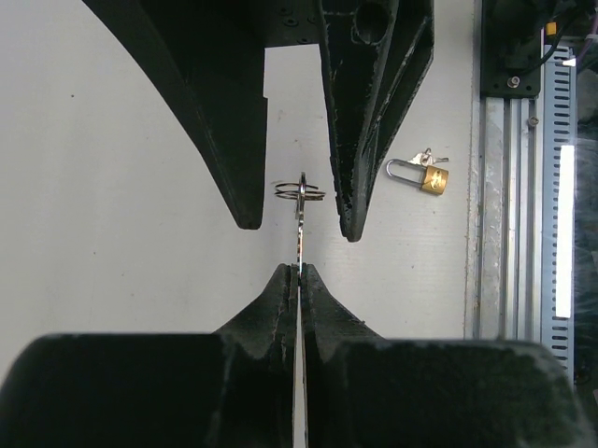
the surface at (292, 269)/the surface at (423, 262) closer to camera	The surface at (292, 269)
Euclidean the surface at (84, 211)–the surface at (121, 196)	5 centimetres
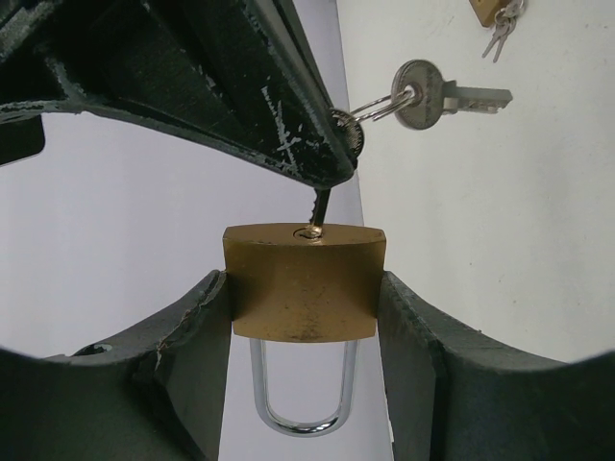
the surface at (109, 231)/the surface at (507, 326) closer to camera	The surface at (507, 326)
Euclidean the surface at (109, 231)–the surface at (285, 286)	56 centimetres
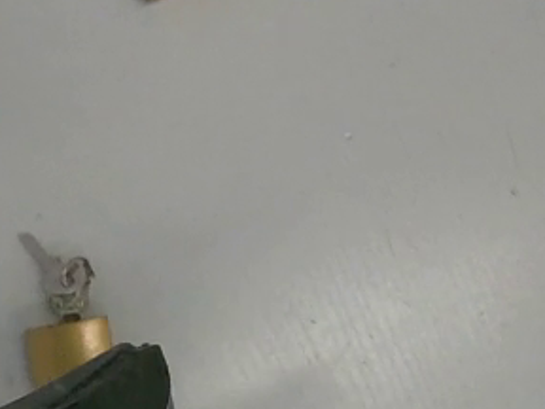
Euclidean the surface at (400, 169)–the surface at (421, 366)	9 centimetres
